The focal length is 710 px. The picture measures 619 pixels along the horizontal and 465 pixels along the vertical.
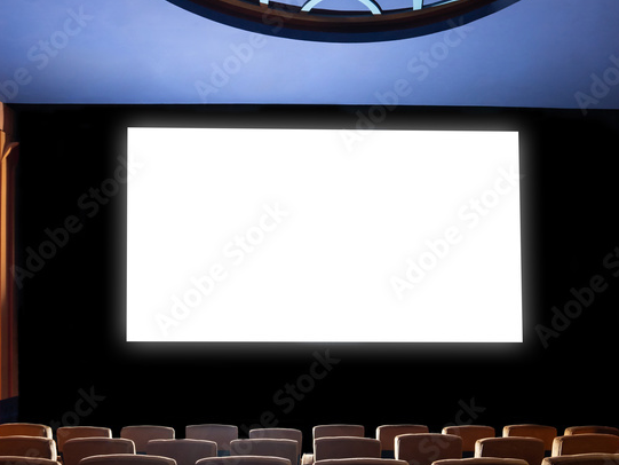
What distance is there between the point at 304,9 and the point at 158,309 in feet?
12.6

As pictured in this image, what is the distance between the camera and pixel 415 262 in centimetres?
790

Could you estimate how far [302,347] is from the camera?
810 cm

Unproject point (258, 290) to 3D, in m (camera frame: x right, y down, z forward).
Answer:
(-0.57, 0.64, 7.87)

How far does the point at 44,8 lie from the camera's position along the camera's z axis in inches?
226

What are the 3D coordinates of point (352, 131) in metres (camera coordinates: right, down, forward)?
(0.51, -1.17, 8.25)

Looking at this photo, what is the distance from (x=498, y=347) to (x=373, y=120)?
120 inches

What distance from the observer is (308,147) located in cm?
811

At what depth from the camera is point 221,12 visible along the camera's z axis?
5.55 meters

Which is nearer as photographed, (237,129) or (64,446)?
(64,446)

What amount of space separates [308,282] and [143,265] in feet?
6.10

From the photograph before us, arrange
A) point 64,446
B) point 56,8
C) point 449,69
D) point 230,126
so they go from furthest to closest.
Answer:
point 230,126 > point 449,69 > point 56,8 > point 64,446

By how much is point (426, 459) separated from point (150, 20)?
4.07 meters

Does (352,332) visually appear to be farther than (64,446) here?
Yes

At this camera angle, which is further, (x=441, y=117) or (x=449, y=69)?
(x=441, y=117)

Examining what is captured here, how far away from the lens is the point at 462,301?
7.93 metres

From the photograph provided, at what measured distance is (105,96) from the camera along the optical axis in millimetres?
8144

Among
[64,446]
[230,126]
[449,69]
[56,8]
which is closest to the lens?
[64,446]

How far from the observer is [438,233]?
7925 millimetres

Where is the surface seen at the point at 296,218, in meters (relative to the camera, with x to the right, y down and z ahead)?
(-0.14, -0.16, 7.92)

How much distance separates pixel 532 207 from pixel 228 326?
152 inches

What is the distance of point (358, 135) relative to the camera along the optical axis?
26.9ft

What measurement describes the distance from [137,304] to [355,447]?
4.40 meters
